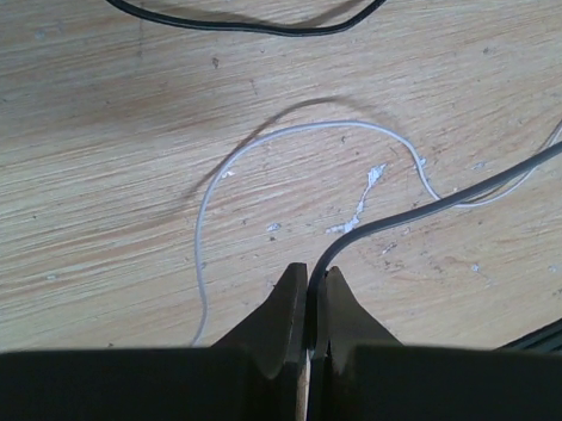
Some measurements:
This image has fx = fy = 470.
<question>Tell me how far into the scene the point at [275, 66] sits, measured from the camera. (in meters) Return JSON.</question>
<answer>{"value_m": 0.165}</answer>
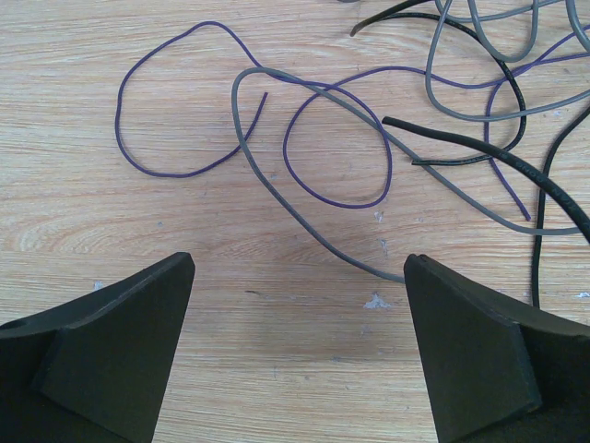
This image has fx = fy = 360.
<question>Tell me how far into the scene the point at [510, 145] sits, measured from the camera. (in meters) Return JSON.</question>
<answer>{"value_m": 0.185}</answer>
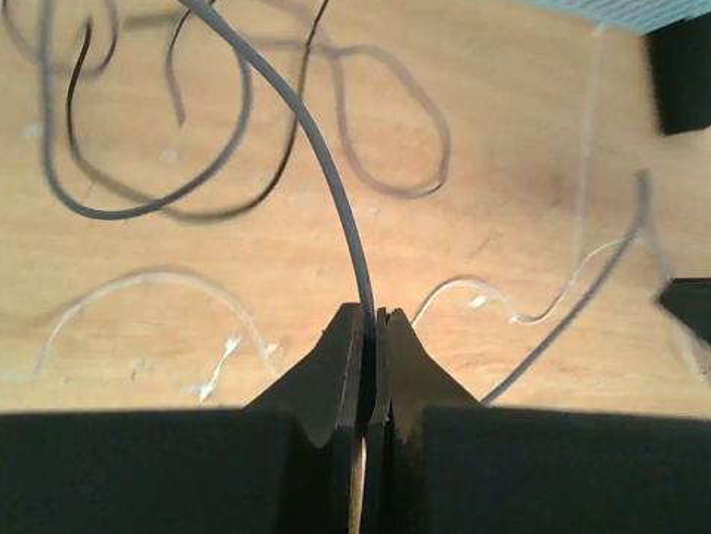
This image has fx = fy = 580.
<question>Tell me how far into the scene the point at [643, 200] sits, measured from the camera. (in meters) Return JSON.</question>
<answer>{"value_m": 0.517}</answer>
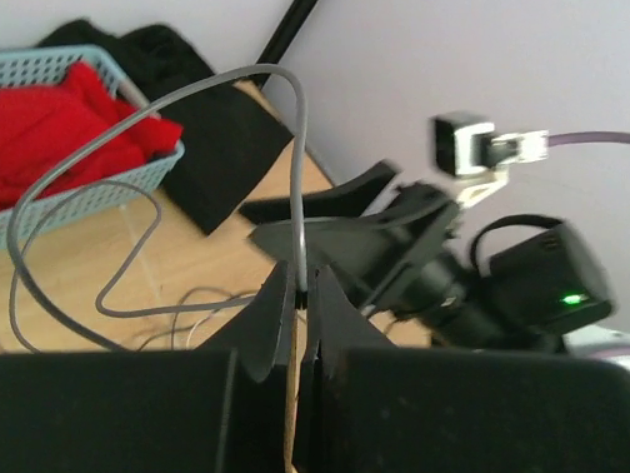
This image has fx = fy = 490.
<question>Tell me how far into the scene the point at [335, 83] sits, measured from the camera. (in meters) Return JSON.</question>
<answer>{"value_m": 0.929}</answer>
